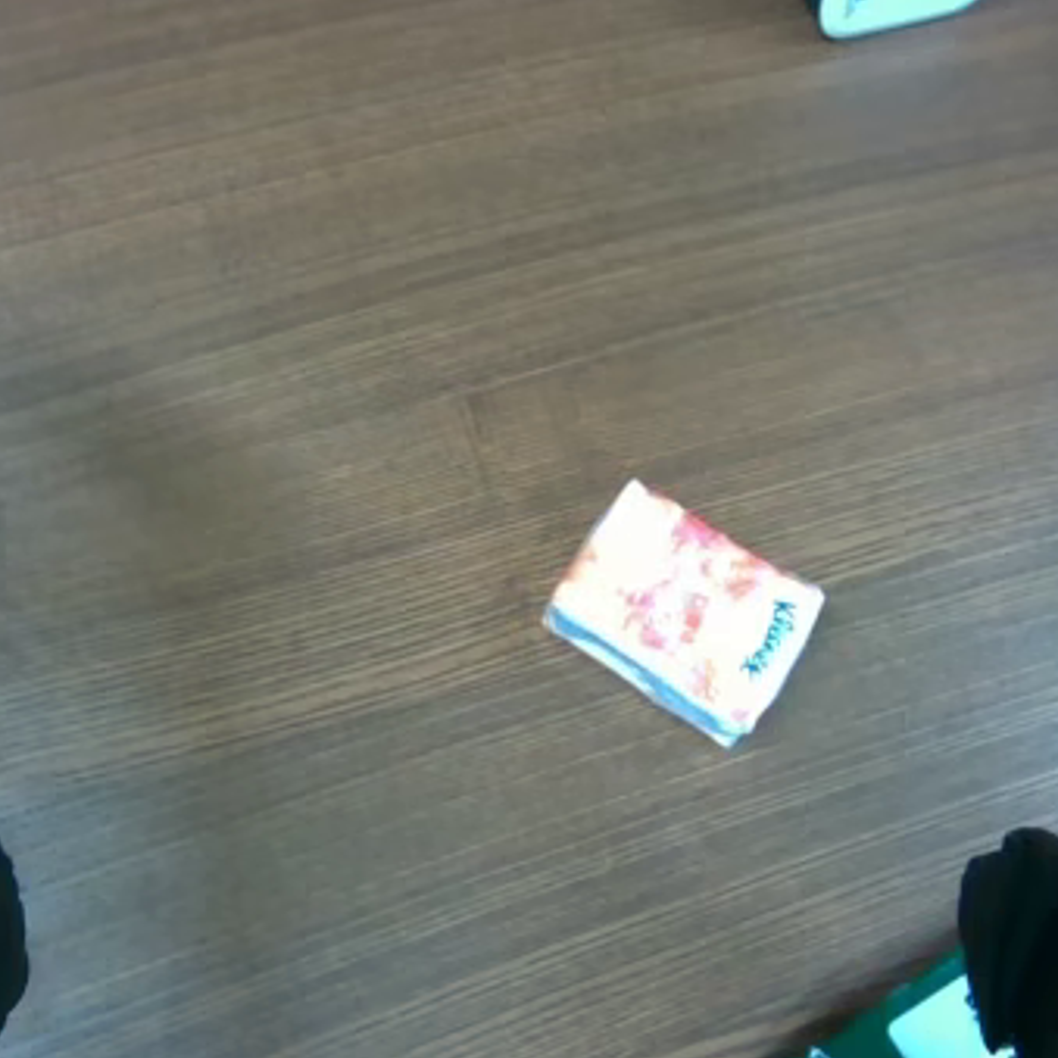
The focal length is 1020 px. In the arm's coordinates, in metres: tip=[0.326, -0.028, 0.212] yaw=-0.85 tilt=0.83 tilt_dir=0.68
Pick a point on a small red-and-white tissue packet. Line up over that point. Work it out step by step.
Small red-and-white tissue packet: at (675, 603)
Going straight down, the gripper lands at: (468, 906)
Error right in the picture ≈ 0.062 m
Error up in the picture ≈ 0.089 m
Picture right, in the arm's axes = (cos(yaw), sin(yaw)) = (cos(-0.85), sin(-0.85)) = (0.660, -0.751)
Picture up, in the arm's axes = (-sin(yaw), cos(yaw)) = (0.751, 0.660)
Move = error right × picture right + error up × picture up = 0.062 × (0.660, -0.751) + 0.089 × (0.751, 0.660) = (0.108, 0.012) m
Goal = tip + move = (0.326, -0.028) + (0.108, 0.012) = (0.434, -0.016) m
Length of the move = √(0.108² + 0.012²) = 0.109 m
Already lined up (within 0.02 m)? 0.109 ≥ 0.02, so no
